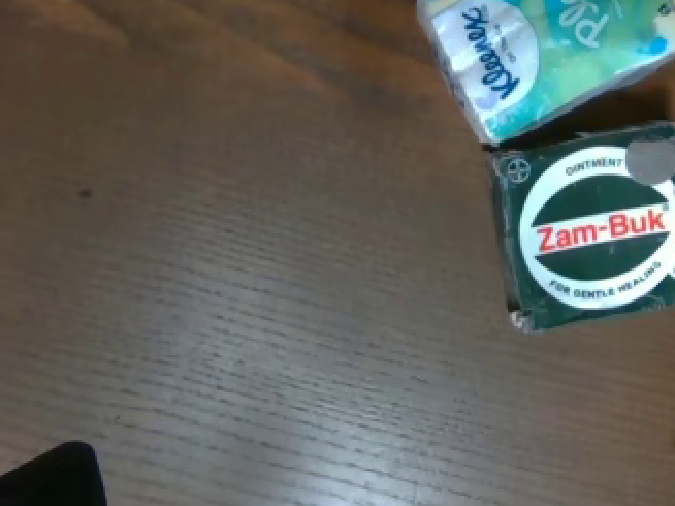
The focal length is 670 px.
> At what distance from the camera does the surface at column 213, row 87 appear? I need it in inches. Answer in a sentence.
The surface at column 213, row 87 is at a depth of 9.5 in.
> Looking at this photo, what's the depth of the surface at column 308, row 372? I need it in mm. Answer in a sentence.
The z-distance from the camera to the surface at column 308, row 372 is 260 mm.
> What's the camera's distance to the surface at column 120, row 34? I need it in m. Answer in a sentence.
The z-distance from the camera to the surface at column 120, row 34 is 0.240 m.
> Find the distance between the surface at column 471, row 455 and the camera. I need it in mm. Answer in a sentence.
The surface at column 471, row 455 is at a depth of 262 mm.
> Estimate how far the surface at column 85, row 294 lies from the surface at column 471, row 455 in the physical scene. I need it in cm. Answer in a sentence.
In the real scene, the surface at column 471, row 455 and the surface at column 85, row 294 are separated by 15.9 cm, point to point.
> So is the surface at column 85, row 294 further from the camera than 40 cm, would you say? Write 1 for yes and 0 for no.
0
